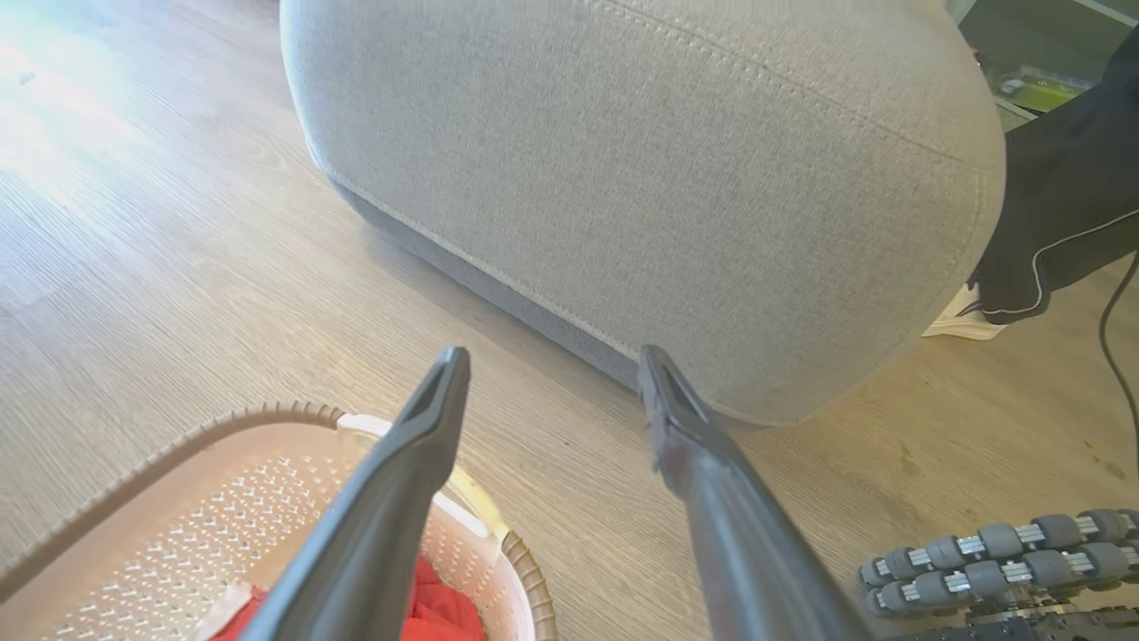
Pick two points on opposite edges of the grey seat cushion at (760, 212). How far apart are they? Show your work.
Real size ≈ 46.6 cm
Endpoints: (382, 212), (997, 212)
Size in pixels = 997 - 382 = 615 px
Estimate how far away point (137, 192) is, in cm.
52.5
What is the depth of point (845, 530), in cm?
44.2
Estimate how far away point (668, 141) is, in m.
0.252
